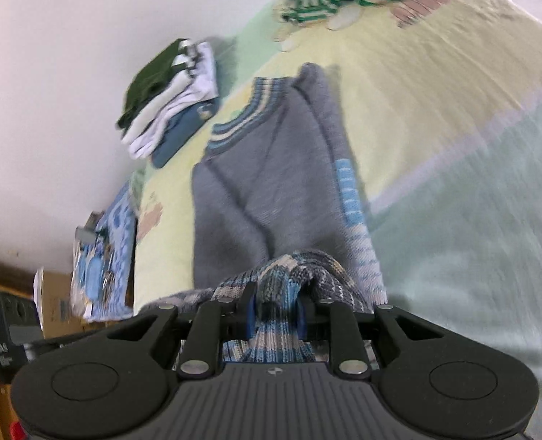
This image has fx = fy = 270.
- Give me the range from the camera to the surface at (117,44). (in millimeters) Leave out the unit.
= 478
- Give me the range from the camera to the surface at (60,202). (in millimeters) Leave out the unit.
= 934
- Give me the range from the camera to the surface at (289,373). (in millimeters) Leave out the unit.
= 53
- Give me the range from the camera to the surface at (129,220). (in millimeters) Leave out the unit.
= 701
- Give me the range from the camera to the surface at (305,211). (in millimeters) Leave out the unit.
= 231
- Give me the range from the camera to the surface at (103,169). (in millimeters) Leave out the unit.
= 846
